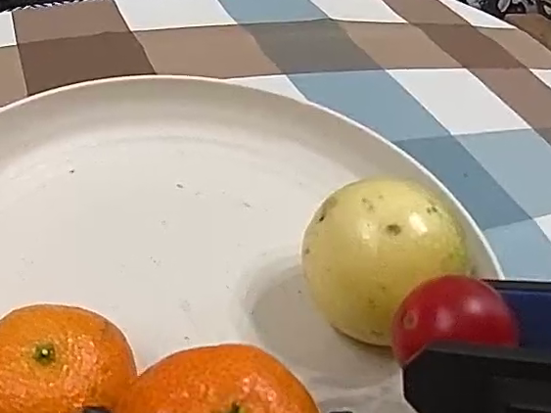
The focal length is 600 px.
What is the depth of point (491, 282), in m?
0.146
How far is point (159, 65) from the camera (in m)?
0.295
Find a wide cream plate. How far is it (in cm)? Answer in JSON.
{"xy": [156, 203], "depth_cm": 21.6}
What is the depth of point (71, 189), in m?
0.216
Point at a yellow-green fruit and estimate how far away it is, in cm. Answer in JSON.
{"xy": [379, 238], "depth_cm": 15.1}
